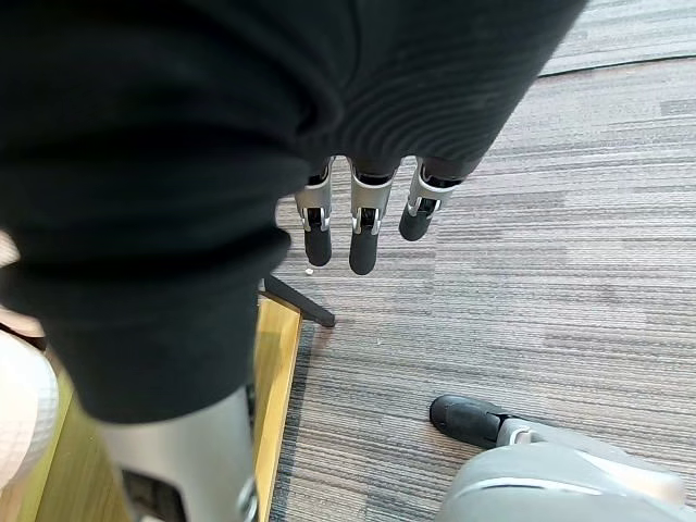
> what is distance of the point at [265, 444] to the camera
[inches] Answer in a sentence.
Measured from the camera, the point at [265, 444] is 19.8 inches away.
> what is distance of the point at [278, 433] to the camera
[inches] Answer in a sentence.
Measured from the camera, the point at [278, 433] is 20.1 inches away.
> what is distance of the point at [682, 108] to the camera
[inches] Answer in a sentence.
Measured from the camera, the point at [682, 108] is 21.2 inches away.
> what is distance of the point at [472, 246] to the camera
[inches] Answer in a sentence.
Measured from the camera, the point at [472, 246] is 23.1 inches away.
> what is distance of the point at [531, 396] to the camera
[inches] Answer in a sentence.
Measured from the camera, the point at [531, 396] is 19.3 inches away.
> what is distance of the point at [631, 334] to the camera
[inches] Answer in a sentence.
Measured from the camera, the point at [631, 334] is 18.6 inches away.
